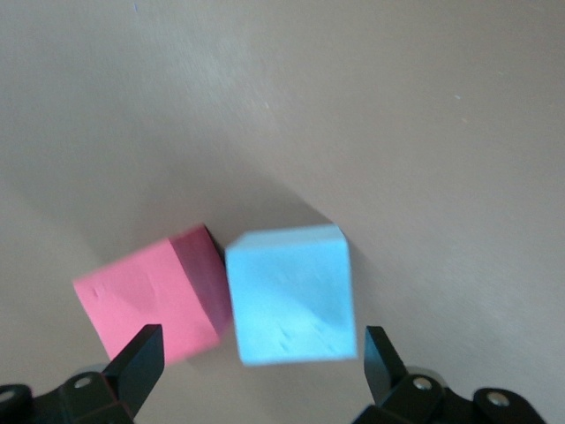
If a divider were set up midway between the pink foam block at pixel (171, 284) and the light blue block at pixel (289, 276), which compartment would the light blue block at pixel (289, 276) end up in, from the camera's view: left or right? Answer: right
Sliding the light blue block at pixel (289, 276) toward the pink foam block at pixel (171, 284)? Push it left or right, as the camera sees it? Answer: left
